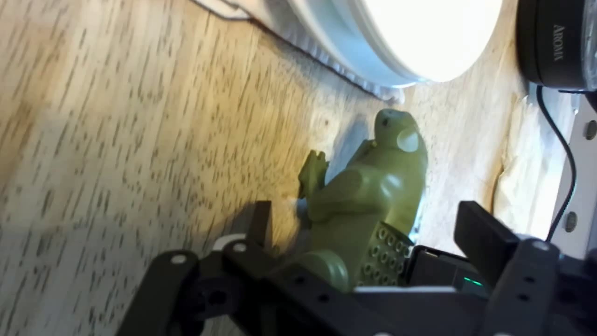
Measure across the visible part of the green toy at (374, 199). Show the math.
Physical size ≈ 5.8 cm
Endpoints: (306, 199), (420, 200)
Size in the image = √((420 - 306)² + (200 - 199)²) = 114 px
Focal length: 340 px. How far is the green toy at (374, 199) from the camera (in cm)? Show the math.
Distance = focal length × physical size / size in the image = 340 × 5.8 / 114 = 17.3 cm
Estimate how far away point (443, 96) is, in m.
0.272
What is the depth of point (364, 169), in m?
0.163
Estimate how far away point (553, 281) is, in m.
0.091
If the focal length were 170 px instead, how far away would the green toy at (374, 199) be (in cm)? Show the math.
Distance = focal length × physical size / size in the image = 170 × 5.8 / 114 = 8.6 cm
